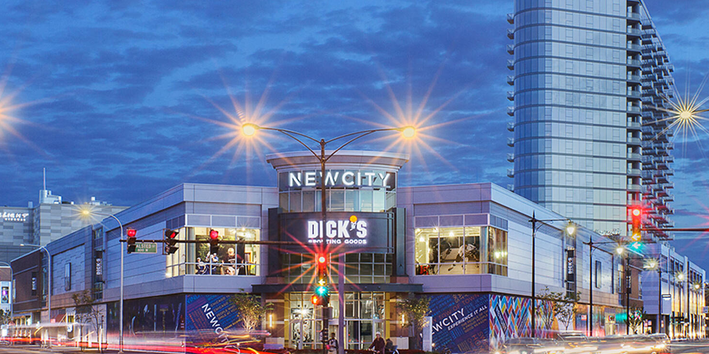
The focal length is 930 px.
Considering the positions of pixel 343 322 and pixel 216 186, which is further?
pixel 216 186

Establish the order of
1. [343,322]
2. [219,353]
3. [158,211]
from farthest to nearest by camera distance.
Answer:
[158,211], [219,353], [343,322]

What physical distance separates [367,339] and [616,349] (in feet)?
57.0

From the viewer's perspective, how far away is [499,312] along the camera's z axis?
226 ft

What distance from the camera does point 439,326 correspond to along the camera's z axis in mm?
66725

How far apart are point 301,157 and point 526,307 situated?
2322 cm

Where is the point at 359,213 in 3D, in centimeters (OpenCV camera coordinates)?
(33, 263, 6614)

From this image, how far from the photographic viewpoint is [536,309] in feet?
255

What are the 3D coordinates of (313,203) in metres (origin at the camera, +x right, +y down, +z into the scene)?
(-2.99, 1.94, 67.40)

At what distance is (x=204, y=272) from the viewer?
67774 mm

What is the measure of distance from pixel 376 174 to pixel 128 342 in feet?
91.8

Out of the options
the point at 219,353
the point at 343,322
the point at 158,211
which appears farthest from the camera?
the point at 158,211

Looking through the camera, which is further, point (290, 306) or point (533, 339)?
point (290, 306)

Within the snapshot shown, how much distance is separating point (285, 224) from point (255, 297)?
18.6 ft

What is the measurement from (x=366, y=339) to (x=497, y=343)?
967 centimetres

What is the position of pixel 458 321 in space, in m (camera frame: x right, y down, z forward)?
(7.51, 10.43, 66.84)

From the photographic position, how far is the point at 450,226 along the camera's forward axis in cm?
6799

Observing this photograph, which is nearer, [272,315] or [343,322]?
[343,322]

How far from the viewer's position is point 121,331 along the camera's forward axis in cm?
7227

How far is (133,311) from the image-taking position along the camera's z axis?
79709 millimetres

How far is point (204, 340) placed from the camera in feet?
221

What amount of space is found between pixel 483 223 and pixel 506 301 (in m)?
7.40

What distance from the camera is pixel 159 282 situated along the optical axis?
236ft
